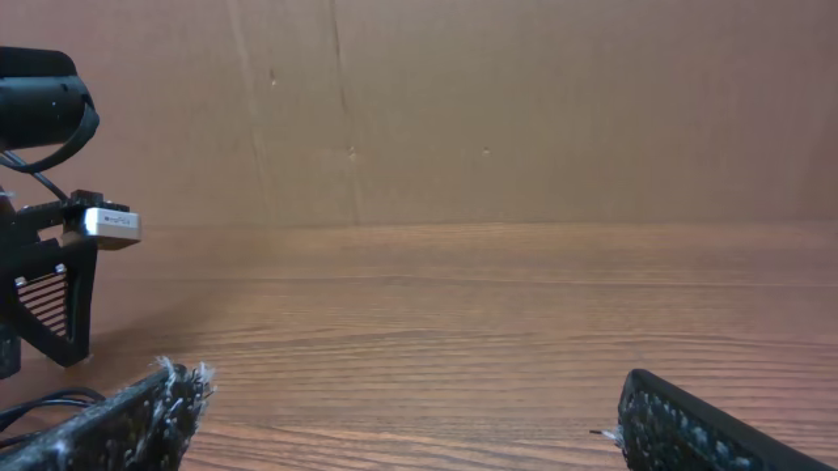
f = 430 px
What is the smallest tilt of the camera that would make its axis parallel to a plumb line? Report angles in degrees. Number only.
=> 65
